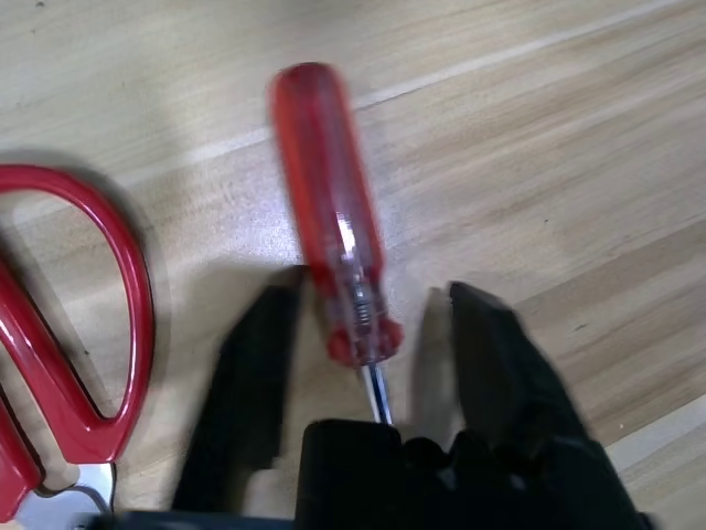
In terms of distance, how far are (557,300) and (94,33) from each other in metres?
0.165

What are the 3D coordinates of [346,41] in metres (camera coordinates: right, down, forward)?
(-0.001, -0.072, 0.137)

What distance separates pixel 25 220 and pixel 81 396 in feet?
0.177

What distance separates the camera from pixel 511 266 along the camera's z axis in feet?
0.443

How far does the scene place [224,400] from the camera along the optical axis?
76mm

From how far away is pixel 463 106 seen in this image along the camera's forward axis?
0.138 meters

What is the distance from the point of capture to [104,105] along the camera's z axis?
0.427 feet

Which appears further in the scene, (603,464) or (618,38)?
(618,38)

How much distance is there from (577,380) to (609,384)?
0.010 metres

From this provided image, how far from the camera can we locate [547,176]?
0.138 meters

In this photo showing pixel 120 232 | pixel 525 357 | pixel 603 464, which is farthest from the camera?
pixel 120 232

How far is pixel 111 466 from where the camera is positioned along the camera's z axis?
4.88 inches

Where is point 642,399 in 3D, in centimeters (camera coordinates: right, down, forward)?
(9.1, 4.1, 13.4)

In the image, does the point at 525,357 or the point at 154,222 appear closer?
the point at 525,357

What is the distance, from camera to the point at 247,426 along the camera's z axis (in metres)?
0.076

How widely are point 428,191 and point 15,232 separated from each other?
123mm

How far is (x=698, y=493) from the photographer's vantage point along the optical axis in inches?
5.25

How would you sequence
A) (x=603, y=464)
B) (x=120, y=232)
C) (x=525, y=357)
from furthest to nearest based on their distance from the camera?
(x=120, y=232)
(x=525, y=357)
(x=603, y=464)

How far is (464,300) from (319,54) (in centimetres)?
8.9

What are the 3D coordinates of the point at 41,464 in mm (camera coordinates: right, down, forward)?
(-88, 56, 123)

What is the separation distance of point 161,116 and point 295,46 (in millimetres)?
47

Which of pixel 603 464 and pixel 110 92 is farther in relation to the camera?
pixel 110 92

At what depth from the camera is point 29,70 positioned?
0.424 ft
